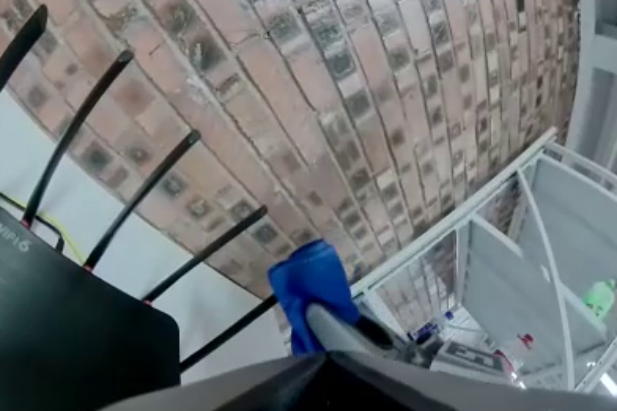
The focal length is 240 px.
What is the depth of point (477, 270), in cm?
95.2
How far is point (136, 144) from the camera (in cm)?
31.7
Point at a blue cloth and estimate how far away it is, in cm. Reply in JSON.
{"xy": [314, 276], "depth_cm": 23.0}
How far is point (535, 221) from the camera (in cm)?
59.5
